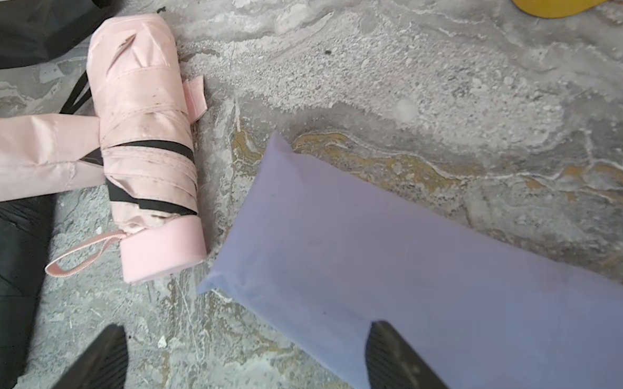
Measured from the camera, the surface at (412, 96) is 19.8 cm away.
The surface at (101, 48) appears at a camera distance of 20.4 cm.
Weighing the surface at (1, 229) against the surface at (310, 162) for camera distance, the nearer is the surface at (310, 162).
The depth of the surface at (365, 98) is 20.4 cm.
